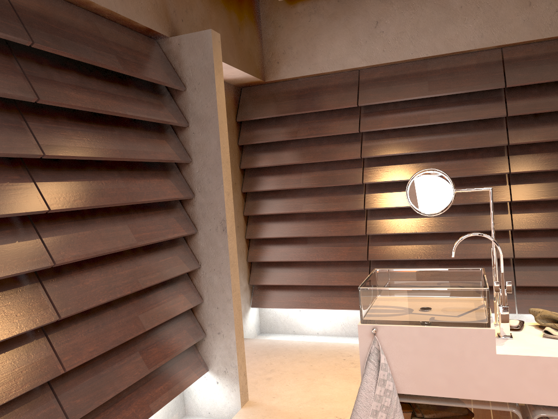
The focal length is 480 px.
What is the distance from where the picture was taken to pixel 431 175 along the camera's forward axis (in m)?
1.87

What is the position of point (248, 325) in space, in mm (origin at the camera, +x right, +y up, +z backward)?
(-245, -937, -3909)

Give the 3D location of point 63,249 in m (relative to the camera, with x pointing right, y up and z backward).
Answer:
(-0.78, -0.14, -1.74)

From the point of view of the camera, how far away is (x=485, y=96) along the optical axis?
10.8ft

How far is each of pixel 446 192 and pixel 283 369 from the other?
5.82ft

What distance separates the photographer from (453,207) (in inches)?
135

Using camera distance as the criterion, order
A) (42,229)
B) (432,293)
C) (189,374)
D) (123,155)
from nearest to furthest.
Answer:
(432,293) < (42,229) < (123,155) < (189,374)

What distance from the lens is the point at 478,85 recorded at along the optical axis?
324 centimetres

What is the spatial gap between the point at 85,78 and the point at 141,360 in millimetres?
1226

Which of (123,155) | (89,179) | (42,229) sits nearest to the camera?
(42,229)

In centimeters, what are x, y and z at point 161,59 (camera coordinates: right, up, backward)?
(-61, 77, -250)

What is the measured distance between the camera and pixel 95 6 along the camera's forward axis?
208 centimetres

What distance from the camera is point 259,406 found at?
259 cm

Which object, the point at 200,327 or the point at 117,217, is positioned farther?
the point at 200,327

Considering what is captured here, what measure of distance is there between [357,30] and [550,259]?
2.09 metres

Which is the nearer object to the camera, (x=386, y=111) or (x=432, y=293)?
(x=432, y=293)

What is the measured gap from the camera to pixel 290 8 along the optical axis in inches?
147

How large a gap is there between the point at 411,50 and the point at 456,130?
655mm

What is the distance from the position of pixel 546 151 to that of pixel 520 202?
0.37m

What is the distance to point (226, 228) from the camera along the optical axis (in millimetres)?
2538

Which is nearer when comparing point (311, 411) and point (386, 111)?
point (311, 411)

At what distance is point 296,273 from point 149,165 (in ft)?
5.89

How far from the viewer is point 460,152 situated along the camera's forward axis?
3387mm
